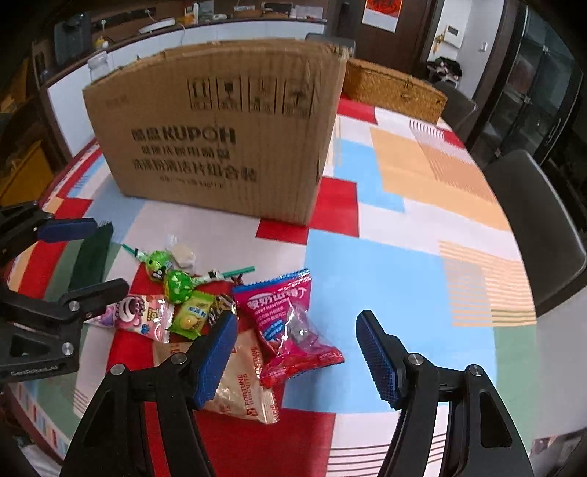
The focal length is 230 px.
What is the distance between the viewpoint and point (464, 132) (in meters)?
1.262

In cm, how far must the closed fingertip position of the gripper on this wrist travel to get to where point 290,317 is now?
1.3

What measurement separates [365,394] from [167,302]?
0.550ft

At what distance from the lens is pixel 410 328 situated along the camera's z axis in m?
0.169

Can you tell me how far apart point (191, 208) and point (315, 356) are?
183mm

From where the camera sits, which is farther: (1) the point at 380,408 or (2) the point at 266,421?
(1) the point at 380,408

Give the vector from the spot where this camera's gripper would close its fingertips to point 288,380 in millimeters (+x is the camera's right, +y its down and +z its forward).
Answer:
(-7, 53, 12)

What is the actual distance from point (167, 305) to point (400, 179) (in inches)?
12.03

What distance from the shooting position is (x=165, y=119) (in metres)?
0.125

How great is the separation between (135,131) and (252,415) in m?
0.227

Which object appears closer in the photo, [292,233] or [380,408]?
[380,408]

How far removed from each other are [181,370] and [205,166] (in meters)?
0.152

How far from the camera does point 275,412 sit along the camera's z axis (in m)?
0.115

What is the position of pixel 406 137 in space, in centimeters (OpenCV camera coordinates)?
(20.9, -22.0, 35.5)

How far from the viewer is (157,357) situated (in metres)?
0.118

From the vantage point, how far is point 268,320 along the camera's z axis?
0.452ft

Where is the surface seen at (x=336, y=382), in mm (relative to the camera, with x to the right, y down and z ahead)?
(28, 94, 143)

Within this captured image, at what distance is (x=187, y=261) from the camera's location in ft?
0.577

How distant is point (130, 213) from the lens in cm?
20.4

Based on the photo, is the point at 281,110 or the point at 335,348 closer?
the point at 281,110

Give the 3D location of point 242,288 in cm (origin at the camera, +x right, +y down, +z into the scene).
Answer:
(-3.8, 2.5, 15.5)

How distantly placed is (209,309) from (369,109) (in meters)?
0.488

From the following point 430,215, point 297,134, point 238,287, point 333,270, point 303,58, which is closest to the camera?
point 303,58

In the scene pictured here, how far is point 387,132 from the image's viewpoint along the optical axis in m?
0.353

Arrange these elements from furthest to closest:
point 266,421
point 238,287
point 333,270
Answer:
point 333,270 > point 238,287 > point 266,421

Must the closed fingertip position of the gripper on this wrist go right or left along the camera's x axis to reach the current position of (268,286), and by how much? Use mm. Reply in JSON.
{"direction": "left", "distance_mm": 20}

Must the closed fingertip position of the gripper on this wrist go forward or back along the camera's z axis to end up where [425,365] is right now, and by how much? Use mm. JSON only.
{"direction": "back", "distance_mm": 62}
